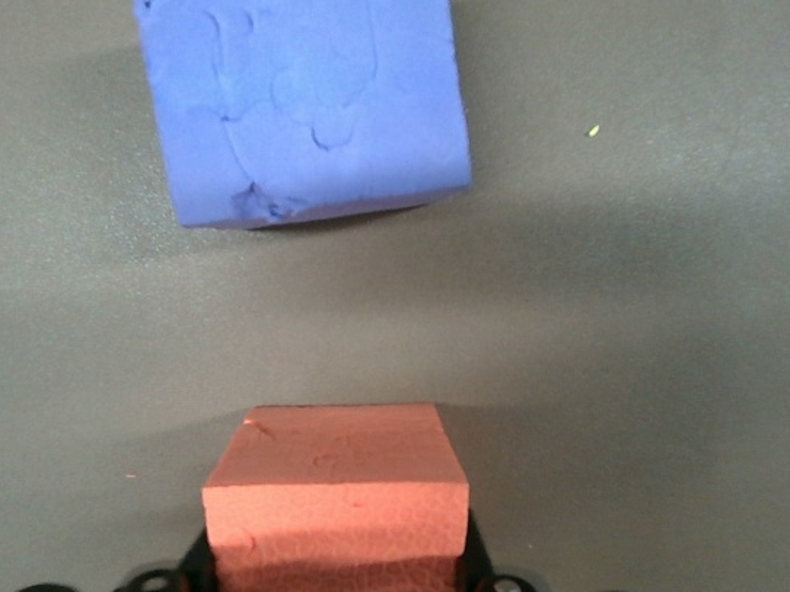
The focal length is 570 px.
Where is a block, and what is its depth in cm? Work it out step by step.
Location: (309, 105)
Endpoints: (156, 111), (456, 73)
Apparent size = √((456 − 156)² + (111 − 73)²) = 302 px
True size ≈ 6.0 cm
Distance from the camera = focal length × true size ÷ apparent size = 570 × 6.0 ÷ 302 = 11.3 cm
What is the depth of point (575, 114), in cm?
16.8
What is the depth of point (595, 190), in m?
0.17
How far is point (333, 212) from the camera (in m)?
0.14
